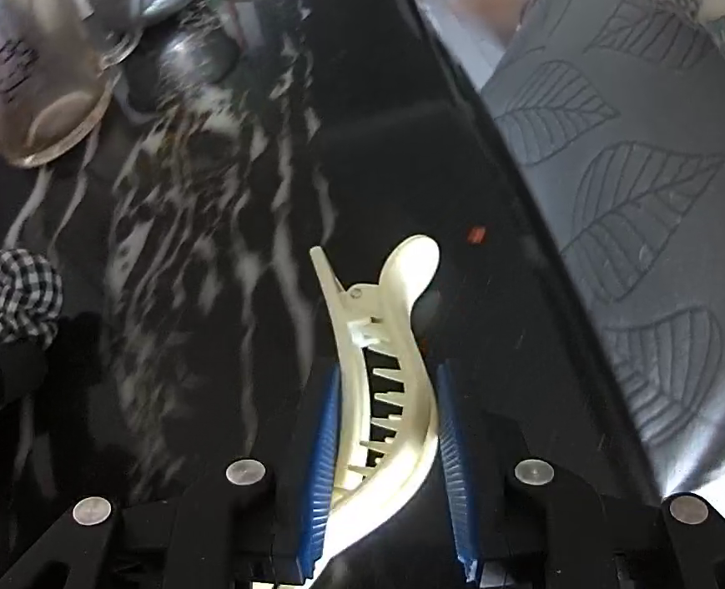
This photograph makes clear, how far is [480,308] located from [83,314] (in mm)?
138

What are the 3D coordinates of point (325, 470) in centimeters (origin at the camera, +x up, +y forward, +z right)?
(-3.2, 8.9, -0.7)

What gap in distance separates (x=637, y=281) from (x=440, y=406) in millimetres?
228

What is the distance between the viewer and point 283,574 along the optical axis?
0.07 m

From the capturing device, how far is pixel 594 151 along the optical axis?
12.17 inches

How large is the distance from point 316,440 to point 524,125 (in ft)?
1.17

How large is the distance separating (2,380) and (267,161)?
0.416 feet

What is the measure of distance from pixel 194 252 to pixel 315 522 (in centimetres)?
12.2

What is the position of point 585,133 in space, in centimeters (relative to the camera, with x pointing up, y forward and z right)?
(10.9, 31.7, 15.3)

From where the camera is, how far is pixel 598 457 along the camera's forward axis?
0.386 feet

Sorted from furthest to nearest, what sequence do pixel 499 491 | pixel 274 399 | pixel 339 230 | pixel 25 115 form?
pixel 25 115 > pixel 339 230 > pixel 274 399 > pixel 499 491

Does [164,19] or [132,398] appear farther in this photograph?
[164,19]

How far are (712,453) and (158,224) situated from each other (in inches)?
11.74

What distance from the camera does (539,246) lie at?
155mm

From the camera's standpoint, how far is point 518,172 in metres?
0.18

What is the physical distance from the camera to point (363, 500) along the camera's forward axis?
0.329ft

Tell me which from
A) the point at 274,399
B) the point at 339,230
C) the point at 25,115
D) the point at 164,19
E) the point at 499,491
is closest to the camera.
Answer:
the point at 499,491

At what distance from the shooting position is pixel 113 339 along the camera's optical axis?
161 millimetres

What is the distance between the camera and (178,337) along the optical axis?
15.7cm

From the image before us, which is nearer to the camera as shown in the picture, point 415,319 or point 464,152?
point 415,319

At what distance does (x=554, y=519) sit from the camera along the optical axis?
0.07 meters

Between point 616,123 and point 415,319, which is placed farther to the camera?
point 616,123

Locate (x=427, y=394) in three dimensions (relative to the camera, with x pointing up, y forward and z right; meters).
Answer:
(-0.022, 0.111, 0.014)
